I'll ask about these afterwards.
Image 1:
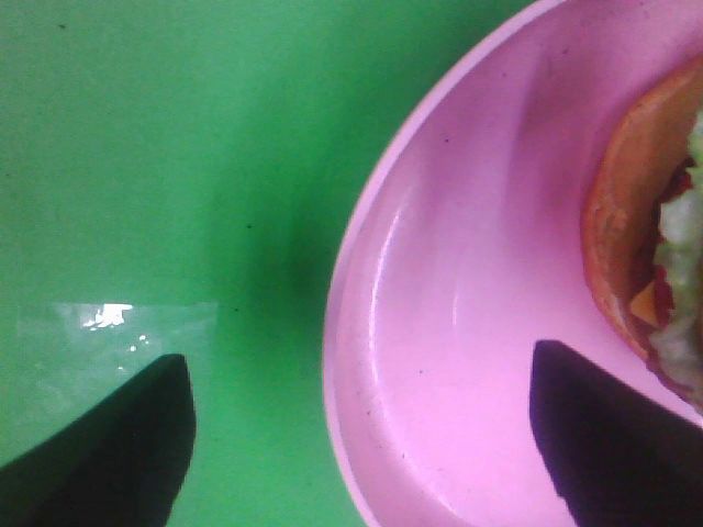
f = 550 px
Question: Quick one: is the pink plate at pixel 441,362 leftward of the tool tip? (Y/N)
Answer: N

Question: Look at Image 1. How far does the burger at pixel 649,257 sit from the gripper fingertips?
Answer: 8.0 centimetres

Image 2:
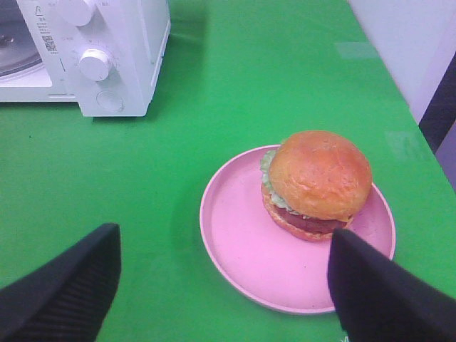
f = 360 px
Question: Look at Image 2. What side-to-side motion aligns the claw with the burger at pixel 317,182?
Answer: 8.7 centimetres right

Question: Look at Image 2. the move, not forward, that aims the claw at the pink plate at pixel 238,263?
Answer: 1.5 centimetres right / 16.6 centimetres down

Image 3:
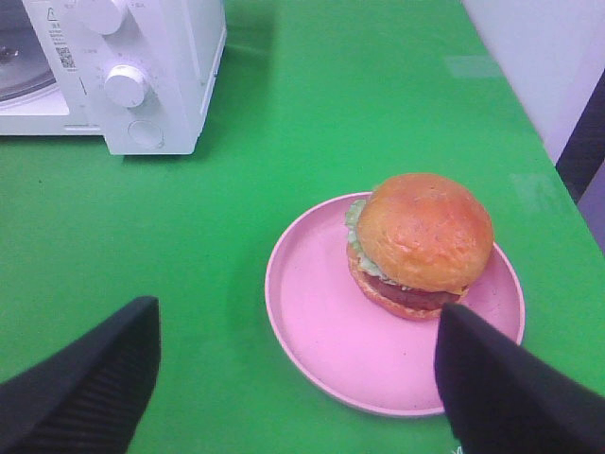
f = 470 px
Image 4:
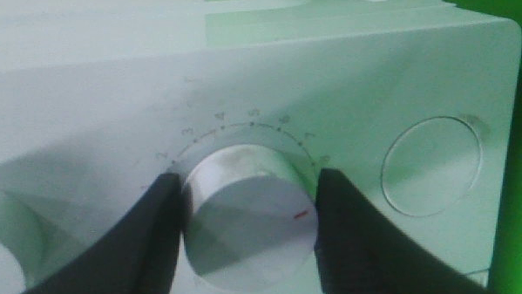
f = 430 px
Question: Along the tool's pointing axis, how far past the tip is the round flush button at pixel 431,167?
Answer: 1.5 centimetres

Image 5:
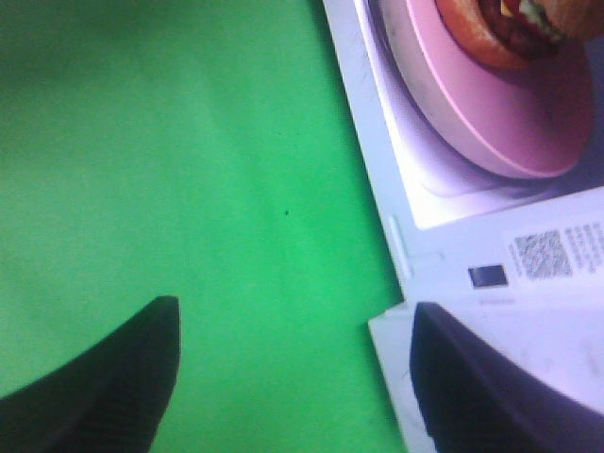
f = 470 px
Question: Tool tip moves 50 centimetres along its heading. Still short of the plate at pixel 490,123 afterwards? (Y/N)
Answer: N

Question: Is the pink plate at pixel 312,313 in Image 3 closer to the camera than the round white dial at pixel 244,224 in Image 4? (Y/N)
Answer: N

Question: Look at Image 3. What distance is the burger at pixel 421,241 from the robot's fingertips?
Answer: 22.7 centimetres

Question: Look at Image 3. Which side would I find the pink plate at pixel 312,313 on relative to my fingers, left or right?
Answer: Right

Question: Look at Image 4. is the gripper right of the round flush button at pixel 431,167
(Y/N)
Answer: N

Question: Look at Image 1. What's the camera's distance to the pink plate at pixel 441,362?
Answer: 17.5 centimetres

